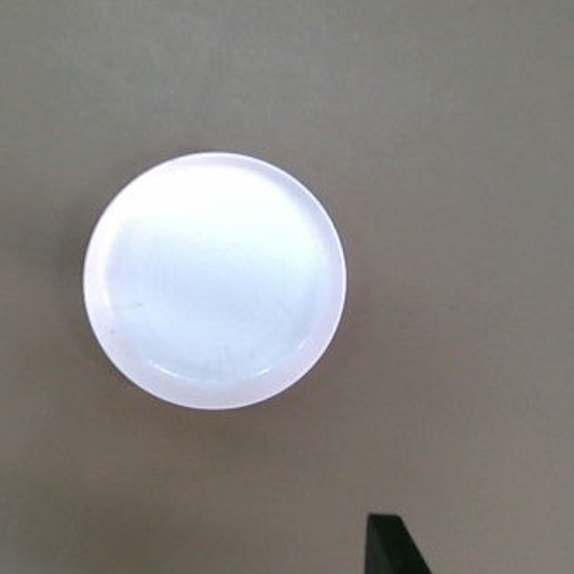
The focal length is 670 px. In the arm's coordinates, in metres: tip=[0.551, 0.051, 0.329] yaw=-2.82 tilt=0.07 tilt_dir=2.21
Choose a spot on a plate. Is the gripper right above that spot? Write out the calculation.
Plate: at (212, 283)
Where the gripper would land: (189, 287)
Offset right in the image ≈ 0.017 m
Offset up in the image ≈ 0.003 m
Image right, in the arm's axes = (cos(yaw), sin(yaw)) = (cos(-2.82), sin(-2.82)) = (-0.949, -0.316)
Image up, in the arm's axes = (-sin(yaw), cos(yaw)) = (0.316, -0.949)
Move = offset right * image right + offset up * image up = 0.017 * (-0.949, -0.316) + 0.003 * (0.316, -0.949) = (-0.015, -0.008) m
Goal = tip + move = (0.551, 0.051) + (-0.015, -0.008) = (0.536, 0.043) m
Distance to move = sqrt((-0.015)^2 + (-0.008)^2) = 0.017 m
Lined up (within 0.02 m)? 0.017 < 0.02, so yes
